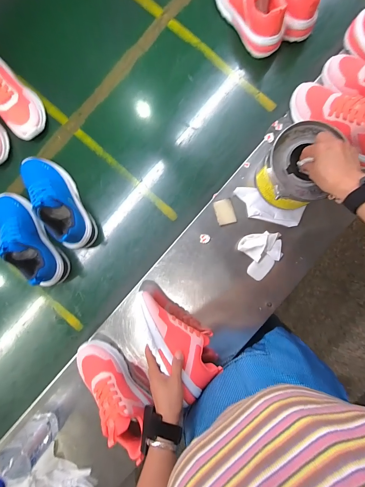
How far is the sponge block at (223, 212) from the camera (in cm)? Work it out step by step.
Edges: (221, 200), (228, 224)
Physical span across the line of sight ≈ 5.8 cm
Apparent span = √((228 - 221)² + (224 - 200)²) = 25 px
Focal length ≈ 240 px
Distance from the camera = focal length × physical span / apparent span = 240 × 5.8 / 25 = 55.7 cm
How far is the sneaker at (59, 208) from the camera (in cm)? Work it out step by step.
Edges: (33, 157), (81, 248)
Physical span across the line of sight ≈ 22.7 cm
Apparent span = √((81 - 33)² + (248 - 157)²) = 103 px
Distance from the camera = focal length × physical span / apparent span = 240 × 22.7 / 103 = 52.9 cm
